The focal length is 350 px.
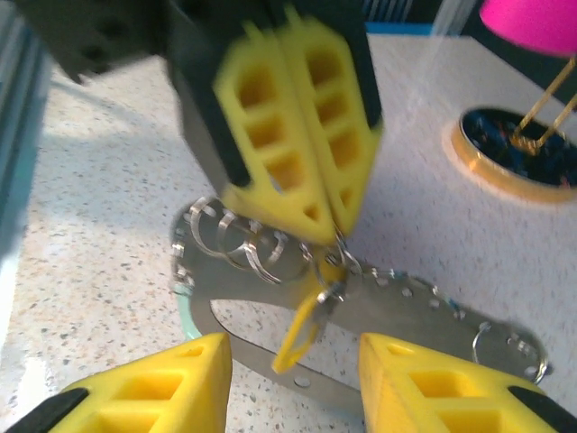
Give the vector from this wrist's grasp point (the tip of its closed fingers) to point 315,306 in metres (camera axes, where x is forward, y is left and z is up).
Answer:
(0.028, -0.008, 0.005)

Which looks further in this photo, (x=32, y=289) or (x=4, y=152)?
(x=4, y=152)

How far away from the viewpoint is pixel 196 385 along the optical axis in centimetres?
6.5

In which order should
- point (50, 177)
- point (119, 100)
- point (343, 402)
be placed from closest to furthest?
point (343, 402), point (50, 177), point (119, 100)

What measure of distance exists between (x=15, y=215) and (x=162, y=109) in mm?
177

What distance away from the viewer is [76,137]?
33.1 centimetres

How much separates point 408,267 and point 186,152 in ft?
0.75

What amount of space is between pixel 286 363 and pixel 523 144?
40.8cm

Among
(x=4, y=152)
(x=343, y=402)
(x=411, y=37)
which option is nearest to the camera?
(x=343, y=402)

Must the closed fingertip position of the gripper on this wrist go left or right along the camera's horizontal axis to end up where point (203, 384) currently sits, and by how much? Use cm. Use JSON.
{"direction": "left", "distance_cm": 1.8}

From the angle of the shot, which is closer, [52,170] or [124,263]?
[124,263]

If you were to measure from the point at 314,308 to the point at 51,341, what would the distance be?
0.597ft

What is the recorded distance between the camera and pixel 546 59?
56.8 cm

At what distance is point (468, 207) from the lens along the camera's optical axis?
0.35 metres

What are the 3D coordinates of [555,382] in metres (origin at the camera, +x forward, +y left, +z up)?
(0.243, -0.185, -0.113)

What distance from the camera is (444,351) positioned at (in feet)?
0.42

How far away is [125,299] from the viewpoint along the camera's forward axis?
236 millimetres

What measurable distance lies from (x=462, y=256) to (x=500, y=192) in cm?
11.8

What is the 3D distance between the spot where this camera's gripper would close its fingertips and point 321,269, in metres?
0.04

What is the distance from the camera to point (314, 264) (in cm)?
12.4

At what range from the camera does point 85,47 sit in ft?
0.30

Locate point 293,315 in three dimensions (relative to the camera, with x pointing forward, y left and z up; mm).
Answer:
(247, -3, -67)

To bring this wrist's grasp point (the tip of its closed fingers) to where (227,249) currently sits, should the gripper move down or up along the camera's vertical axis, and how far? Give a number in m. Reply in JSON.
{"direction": "up", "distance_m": 0.024}

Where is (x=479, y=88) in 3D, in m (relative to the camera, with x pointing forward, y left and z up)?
(0.535, -0.290, 0.201)

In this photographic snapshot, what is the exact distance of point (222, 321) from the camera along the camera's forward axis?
23.5cm

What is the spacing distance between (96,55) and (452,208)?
12.95 inches
